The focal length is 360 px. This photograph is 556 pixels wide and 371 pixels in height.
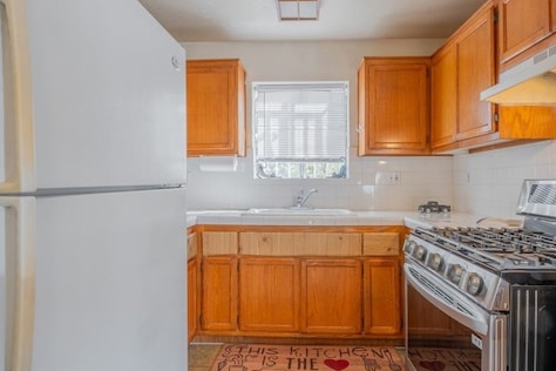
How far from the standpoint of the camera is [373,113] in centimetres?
277

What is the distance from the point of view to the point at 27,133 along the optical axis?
21.2 inches

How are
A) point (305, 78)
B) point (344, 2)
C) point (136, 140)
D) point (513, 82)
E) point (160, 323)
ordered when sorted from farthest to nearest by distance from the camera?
1. point (305, 78)
2. point (344, 2)
3. point (513, 82)
4. point (160, 323)
5. point (136, 140)

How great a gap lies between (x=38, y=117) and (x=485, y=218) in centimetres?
237

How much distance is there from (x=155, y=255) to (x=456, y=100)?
83.3 inches

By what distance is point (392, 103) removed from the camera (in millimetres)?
2753

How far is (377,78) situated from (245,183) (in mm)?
1374

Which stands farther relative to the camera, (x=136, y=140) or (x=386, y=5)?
(x=386, y=5)

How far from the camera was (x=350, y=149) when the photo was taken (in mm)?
3075

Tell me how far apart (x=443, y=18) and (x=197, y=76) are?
1905mm

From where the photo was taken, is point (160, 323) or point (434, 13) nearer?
point (160, 323)

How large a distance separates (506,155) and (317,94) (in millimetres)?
1531

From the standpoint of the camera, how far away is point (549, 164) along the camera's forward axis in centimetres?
189

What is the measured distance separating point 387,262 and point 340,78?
159 centimetres

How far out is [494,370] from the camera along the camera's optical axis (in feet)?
3.28

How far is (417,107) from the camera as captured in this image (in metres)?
2.73

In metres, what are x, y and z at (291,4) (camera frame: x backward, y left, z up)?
(-2.44, -0.09, 1.23)

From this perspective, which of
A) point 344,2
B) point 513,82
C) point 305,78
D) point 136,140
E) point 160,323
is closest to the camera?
point 136,140

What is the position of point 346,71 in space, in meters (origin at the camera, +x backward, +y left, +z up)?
(-3.06, -0.59, 0.98)

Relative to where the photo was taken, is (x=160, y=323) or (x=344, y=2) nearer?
(x=160, y=323)

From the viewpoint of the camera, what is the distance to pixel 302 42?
3.08 meters

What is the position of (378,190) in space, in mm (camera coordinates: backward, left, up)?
(-3056, -860, -45)

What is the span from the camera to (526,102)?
1.70m
